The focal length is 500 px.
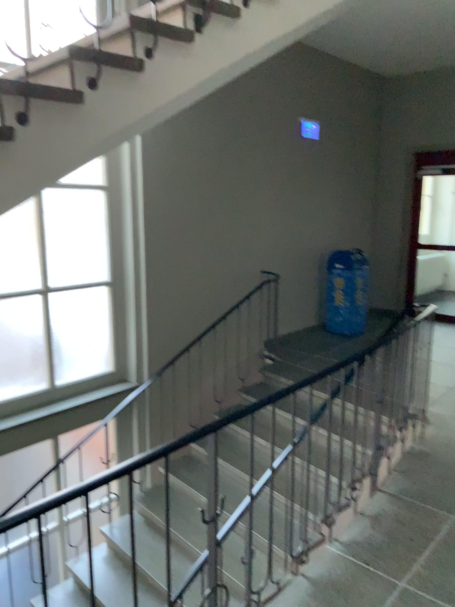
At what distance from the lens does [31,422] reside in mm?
4070

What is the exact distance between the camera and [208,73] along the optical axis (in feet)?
8.11

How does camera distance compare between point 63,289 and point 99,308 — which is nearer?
point 63,289

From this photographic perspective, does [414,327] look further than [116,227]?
No

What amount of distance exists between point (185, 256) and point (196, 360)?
1.01 m

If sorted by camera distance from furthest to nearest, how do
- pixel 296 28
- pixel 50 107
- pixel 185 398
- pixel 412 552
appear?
pixel 185 398 → pixel 296 28 → pixel 412 552 → pixel 50 107

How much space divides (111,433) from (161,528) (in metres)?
0.98

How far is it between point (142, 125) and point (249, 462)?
3013mm

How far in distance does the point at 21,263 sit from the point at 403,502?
3.16m

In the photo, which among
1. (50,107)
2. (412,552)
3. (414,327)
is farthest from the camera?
(414,327)

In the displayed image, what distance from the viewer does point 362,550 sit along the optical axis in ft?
8.07

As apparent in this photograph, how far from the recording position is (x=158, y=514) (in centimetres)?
419

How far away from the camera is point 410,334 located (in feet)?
11.7

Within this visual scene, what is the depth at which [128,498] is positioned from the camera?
4.37m

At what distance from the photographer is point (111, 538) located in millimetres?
4223

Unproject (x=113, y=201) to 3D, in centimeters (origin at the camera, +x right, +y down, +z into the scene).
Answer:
(-101, -85, 452)

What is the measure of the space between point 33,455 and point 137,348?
132cm

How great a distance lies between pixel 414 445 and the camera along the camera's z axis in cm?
356

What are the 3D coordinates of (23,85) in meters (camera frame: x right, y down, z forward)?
(-0.78, -0.81, 1.94)

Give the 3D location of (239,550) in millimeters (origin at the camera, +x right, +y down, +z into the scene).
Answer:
(89, 1758, 3504)

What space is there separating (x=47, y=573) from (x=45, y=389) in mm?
1507

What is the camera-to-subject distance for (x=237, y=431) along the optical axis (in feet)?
15.3

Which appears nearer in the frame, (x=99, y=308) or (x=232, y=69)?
(x=232, y=69)
